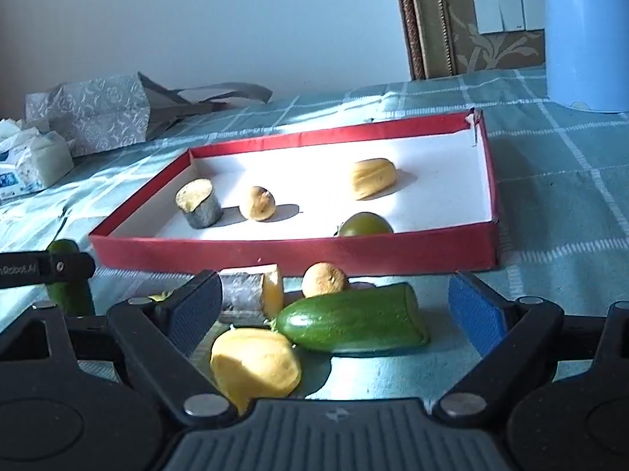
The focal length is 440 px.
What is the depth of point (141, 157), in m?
0.62
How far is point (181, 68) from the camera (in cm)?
92.5
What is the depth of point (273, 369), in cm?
19.0
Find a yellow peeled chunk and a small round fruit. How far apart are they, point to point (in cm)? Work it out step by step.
Yellow peeled chunk: at (253, 364), depth: about 18.9 cm
Small round fruit: at (321, 279), depth: about 24.4 cm
Gap in the image plane: about 4.2 cm
Depth gap = 24.4 - 18.9 = 5.5 cm
Total distance = sqrt(gap in the image plane^2 + depth gap^2) = sqrt(4.2^2 + 5.5^2) = 6.9 cm
